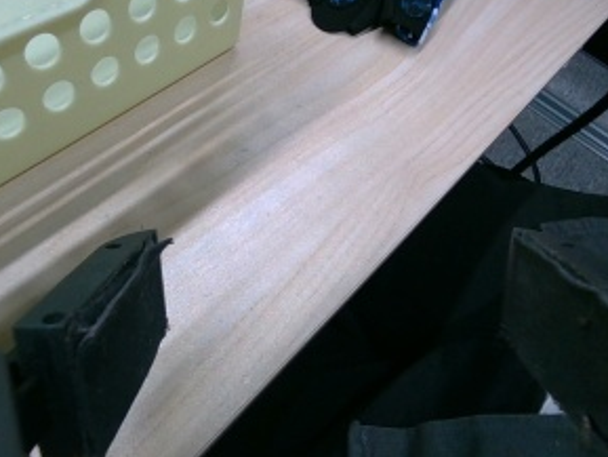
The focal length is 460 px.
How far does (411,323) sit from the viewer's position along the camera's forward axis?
27.8 cm

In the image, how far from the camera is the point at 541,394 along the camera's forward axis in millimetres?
220

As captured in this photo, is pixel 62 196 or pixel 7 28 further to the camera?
pixel 62 196

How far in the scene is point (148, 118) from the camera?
6.01 inches

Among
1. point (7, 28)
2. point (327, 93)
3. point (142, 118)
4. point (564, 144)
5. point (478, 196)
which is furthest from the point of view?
point (564, 144)

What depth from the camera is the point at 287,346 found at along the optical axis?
0.125 m

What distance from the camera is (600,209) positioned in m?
0.295

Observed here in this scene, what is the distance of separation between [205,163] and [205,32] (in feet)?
0.148

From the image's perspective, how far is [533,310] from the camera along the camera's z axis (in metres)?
0.086

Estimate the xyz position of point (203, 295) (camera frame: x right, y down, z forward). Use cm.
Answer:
(-2.8, 1.9, 12.8)

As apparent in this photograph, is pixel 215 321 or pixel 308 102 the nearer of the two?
pixel 215 321

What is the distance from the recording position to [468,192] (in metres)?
0.313

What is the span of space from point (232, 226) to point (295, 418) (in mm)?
128

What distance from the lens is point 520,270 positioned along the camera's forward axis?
0.295 ft

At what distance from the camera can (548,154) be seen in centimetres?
110.4

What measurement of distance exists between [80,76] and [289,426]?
177 mm

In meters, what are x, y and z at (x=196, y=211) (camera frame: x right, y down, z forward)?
(-0.033, -0.005, 0.140)

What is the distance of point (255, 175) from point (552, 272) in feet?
0.312

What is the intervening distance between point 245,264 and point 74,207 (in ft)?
0.173

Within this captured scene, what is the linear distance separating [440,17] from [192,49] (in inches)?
4.81

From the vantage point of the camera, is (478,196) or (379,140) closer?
(379,140)

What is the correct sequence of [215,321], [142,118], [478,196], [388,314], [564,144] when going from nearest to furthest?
[215,321] < [142,118] < [388,314] < [478,196] < [564,144]

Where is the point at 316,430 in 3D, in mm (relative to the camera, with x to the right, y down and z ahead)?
(6, 98, 223)
